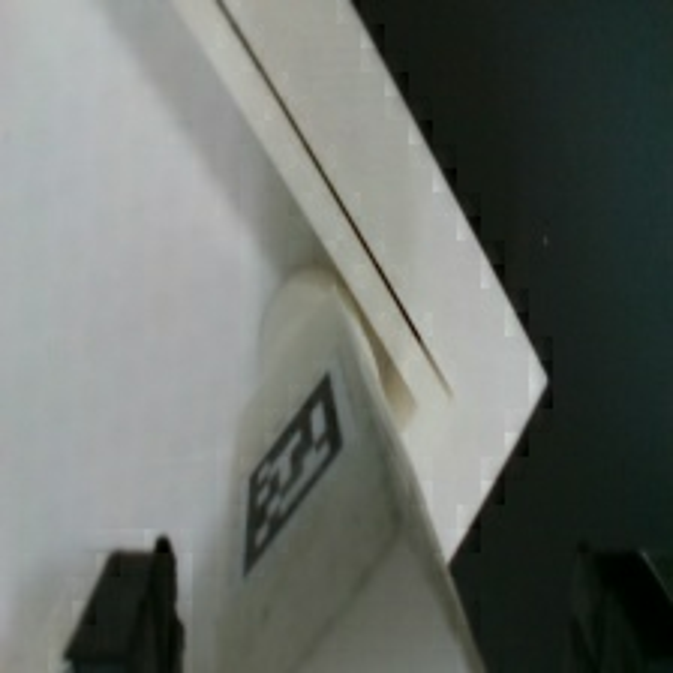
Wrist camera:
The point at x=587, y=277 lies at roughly sixteen centimetres from the camera.
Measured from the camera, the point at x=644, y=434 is seventeen centimetres away.
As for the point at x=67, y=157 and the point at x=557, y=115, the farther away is the point at x=557, y=115.
